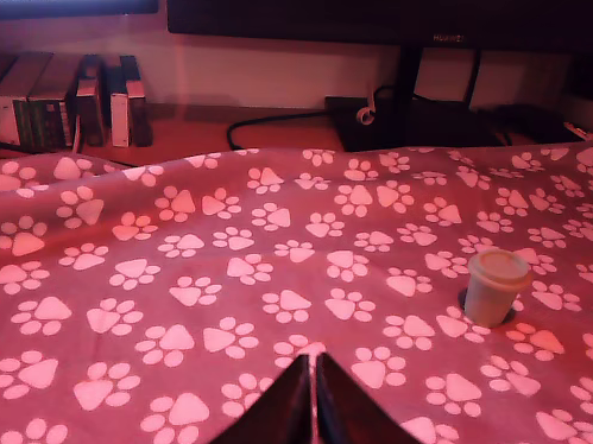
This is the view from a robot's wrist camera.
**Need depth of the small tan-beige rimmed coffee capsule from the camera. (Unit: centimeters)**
30.2

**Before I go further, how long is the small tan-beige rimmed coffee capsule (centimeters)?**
4.5

